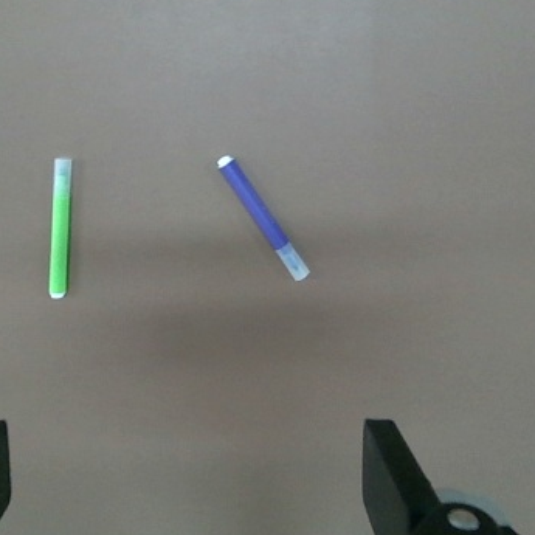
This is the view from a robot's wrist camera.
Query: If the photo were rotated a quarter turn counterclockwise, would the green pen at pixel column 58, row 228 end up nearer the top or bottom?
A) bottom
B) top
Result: A
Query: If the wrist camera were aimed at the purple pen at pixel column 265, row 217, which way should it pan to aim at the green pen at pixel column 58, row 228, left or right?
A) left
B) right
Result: A
